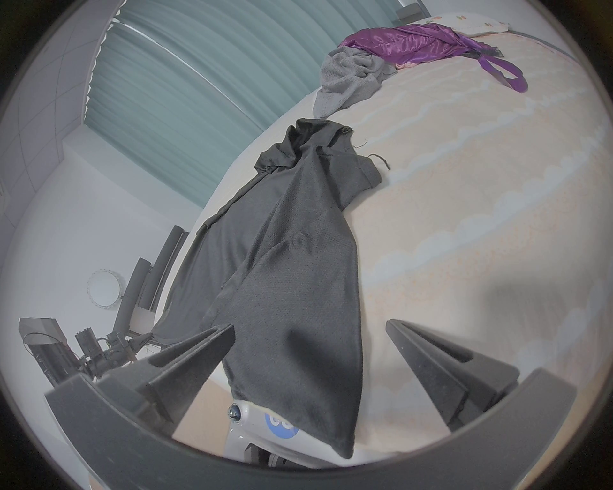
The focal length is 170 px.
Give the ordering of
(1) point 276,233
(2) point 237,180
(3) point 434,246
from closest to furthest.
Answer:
1. (3) point 434,246
2. (1) point 276,233
3. (2) point 237,180

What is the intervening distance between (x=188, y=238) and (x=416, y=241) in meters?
1.051

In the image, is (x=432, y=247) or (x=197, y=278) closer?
(x=432, y=247)

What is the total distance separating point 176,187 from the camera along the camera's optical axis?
1961 mm

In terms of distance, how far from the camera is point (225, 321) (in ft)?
0.489

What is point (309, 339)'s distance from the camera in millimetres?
99

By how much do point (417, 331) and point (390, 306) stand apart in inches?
0.82

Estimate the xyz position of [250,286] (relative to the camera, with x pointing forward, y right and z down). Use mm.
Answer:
(149, -52, 39)

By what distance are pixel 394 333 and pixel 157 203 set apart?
276.7 centimetres

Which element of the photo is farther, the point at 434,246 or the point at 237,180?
the point at 237,180

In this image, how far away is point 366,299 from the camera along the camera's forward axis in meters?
0.096

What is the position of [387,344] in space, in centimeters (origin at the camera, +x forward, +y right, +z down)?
(7.6, 4.4, 5.3)

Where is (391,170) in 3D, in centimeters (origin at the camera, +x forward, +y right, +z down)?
(13.0, 7.6, -6.7)

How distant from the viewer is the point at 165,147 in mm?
1441

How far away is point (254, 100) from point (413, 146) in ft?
5.528

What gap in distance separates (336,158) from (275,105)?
1610 millimetres

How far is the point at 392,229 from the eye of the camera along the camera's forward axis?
106 millimetres

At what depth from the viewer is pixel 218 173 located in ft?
5.981

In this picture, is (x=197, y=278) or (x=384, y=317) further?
(x=197, y=278)

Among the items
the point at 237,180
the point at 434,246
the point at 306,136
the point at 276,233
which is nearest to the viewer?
the point at 434,246

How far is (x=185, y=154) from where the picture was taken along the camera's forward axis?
5.137ft

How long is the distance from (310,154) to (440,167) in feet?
0.371

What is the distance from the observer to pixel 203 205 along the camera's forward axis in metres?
2.284
